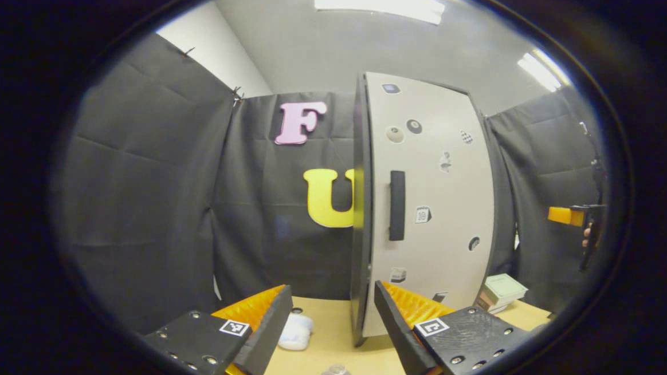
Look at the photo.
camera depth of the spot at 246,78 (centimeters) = 181
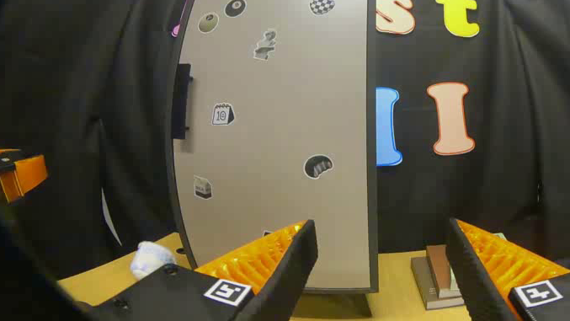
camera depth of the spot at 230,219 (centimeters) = 50
